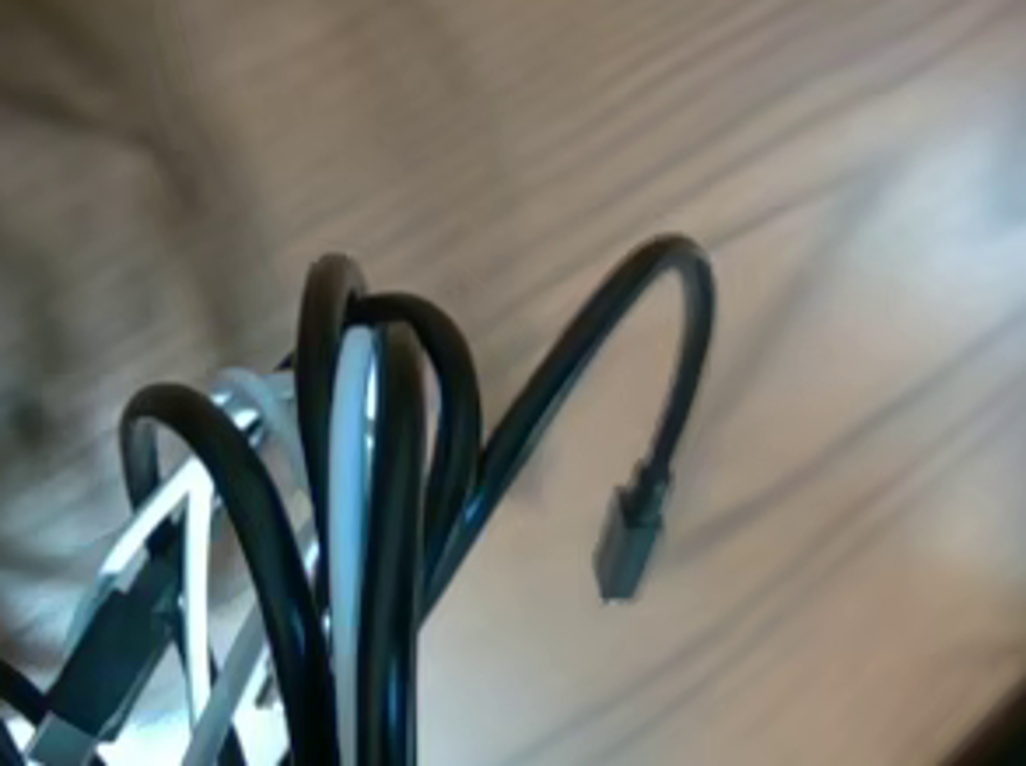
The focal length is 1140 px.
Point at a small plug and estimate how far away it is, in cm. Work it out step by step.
Position in the image: (635, 512)
Endpoints: (608, 601), (653, 468)
Size in the image = sqrt((653 - 608)^2 + (601 - 468)^2) = 140 px
Actual size: about 3.0 cm
Distance = focal length * actual size / size in the image = 1140 * 3.0 / 140 = 24.4 cm
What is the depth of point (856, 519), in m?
0.290
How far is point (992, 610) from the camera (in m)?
0.341
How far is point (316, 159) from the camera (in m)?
0.184
